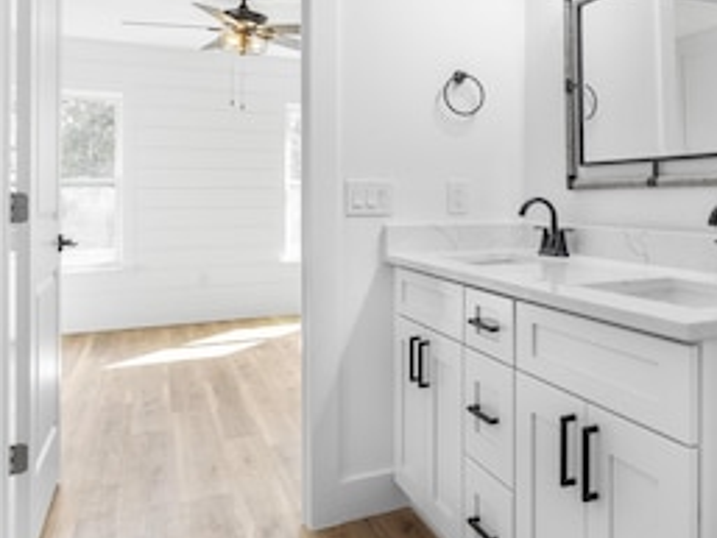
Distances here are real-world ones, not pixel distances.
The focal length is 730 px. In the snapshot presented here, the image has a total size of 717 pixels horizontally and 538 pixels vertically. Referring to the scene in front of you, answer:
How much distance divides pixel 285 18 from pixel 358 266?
342 centimetres

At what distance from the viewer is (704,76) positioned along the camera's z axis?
1738 mm

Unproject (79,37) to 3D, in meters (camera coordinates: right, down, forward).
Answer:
(-2.00, -1.79, 6.22)

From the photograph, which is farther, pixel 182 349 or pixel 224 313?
pixel 224 313

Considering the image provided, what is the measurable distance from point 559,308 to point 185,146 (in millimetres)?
5465

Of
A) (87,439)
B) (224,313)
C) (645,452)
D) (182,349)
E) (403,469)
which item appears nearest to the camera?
(645,452)

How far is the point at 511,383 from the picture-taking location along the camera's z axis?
169 cm

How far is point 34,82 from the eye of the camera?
97.9 inches

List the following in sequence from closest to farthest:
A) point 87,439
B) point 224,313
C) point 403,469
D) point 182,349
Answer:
point 403,469 < point 87,439 < point 182,349 < point 224,313

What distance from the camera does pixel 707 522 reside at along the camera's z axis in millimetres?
1105

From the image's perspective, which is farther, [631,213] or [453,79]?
[453,79]

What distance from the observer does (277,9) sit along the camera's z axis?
522 cm

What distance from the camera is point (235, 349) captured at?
5.52 meters

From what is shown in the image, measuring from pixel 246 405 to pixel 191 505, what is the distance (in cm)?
124

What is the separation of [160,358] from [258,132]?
218 cm

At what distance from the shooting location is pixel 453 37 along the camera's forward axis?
260cm

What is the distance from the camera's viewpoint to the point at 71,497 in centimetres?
308

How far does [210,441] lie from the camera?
3585mm

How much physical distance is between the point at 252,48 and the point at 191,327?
2.56 m

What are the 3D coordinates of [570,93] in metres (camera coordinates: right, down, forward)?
(0.71, -0.59, 2.35)

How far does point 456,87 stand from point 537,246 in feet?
2.13

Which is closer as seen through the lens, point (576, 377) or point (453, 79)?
point (576, 377)

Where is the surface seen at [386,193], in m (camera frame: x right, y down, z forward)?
(0.11, -0.26, 2.58)
